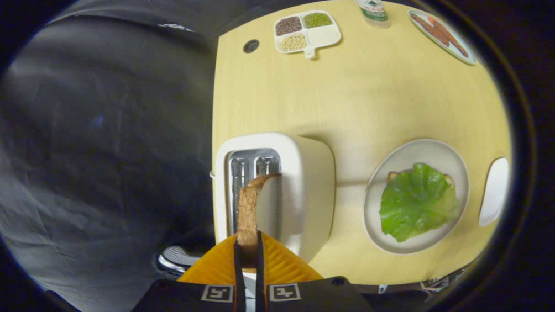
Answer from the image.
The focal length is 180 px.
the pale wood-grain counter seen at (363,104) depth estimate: 29.7 centimeters
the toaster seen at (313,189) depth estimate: 20.4 centimeters
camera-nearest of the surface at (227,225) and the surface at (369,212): the surface at (227,225)
